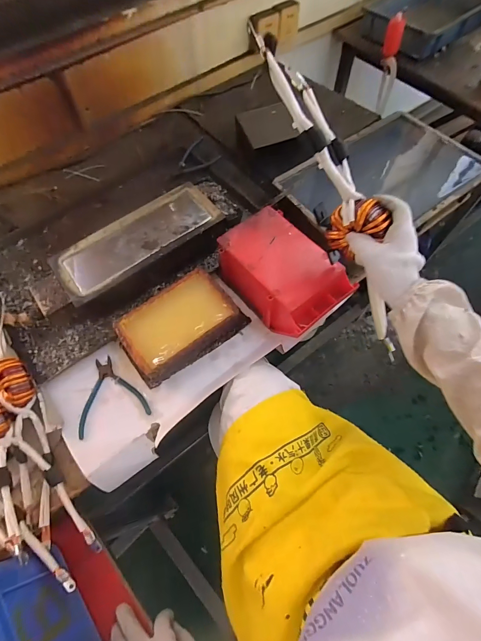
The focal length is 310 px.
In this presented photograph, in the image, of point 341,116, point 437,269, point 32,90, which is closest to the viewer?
point 32,90

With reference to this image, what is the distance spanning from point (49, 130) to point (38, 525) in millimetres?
942

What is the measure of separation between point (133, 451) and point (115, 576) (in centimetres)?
20.8

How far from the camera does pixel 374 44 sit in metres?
1.165

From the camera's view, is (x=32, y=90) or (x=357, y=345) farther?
(x=357, y=345)

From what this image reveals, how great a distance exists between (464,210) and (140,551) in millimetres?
1733

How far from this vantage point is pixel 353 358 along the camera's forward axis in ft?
4.888

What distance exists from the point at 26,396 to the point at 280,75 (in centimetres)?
63.7

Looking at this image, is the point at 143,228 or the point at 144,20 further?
the point at 144,20

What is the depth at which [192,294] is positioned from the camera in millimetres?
589

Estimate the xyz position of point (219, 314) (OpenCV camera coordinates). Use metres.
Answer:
(-0.037, -0.011, 0.567)

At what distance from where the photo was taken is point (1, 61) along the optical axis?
72.1 cm

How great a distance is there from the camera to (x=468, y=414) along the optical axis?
37.1 centimetres

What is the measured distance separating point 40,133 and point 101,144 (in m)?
0.162

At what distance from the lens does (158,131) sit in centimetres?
95.3

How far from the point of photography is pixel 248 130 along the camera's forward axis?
31.53 inches

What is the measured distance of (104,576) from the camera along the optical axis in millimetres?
530

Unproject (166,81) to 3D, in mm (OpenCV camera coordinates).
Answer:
(-230, -745, 972)

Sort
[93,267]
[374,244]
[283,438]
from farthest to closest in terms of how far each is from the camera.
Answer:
[93,267] → [283,438] → [374,244]

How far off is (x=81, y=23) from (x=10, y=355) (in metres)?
0.810

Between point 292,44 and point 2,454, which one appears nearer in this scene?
point 2,454

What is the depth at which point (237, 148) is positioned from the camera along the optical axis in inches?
36.14

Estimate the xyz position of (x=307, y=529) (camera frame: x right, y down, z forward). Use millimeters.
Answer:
(90, 280, 419)
